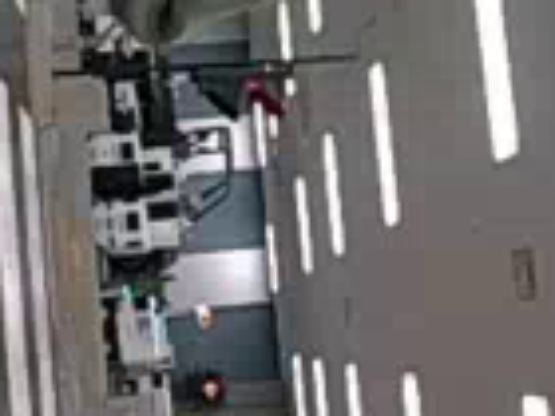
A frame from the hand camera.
Comparing the spot at pixel (553, 77) with the spot at pixel (311, 398), the object at greater depth is the spot at pixel (311, 398).
As for the spot at pixel (13, 132) and the spot at pixel (315, 85), the farther away is the spot at pixel (315, 85).
In camera coordinates, the spot at pixel (453, 184) has a depth of 5.31 m.
Judging by eye, the spot at pixel (69, 160) is 7.29 m from the camera.
The distance between the lens and the spot at pixel (465, 255) is 5.18 m.
The distance of the spot at pixel (465, 255) from the spot at pixel (453, 184) is about 0.45 m.
